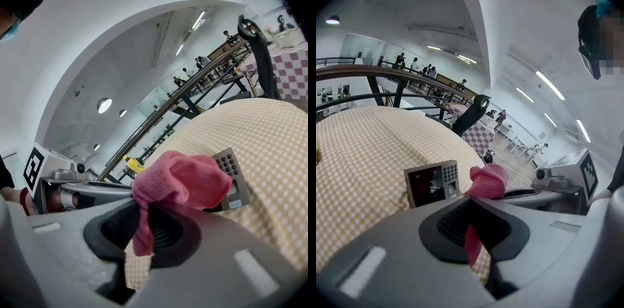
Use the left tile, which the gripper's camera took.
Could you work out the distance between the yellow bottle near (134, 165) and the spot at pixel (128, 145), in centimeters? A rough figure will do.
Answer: about 57 centimeters
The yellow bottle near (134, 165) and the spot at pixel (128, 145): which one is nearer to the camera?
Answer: the yellow bottle near (134, 165)
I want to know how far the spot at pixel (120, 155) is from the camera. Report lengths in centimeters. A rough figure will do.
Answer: about 118 centimeters
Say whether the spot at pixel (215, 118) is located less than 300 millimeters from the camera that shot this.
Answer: no
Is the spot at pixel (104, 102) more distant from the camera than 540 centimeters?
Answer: no
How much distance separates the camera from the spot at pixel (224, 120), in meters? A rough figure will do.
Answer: about 0.42 meters
